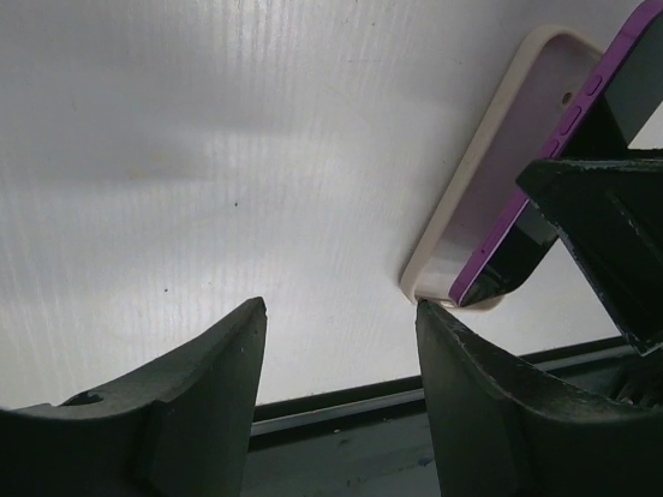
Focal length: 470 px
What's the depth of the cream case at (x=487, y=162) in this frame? Approx. 9.0 inches.
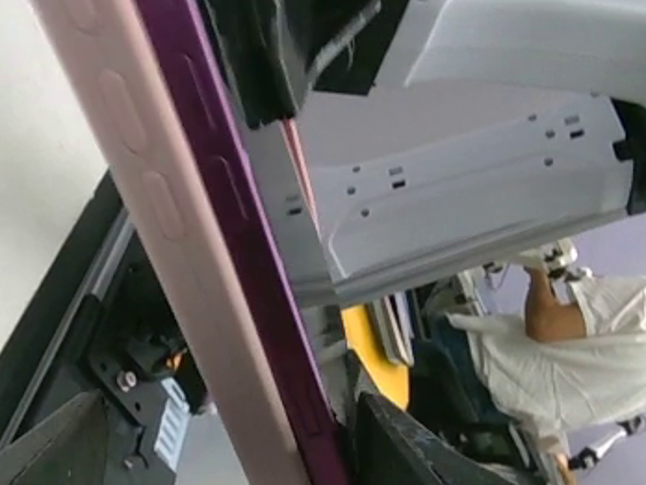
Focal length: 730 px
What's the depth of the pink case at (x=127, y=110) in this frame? Approx. 4.0 inches.
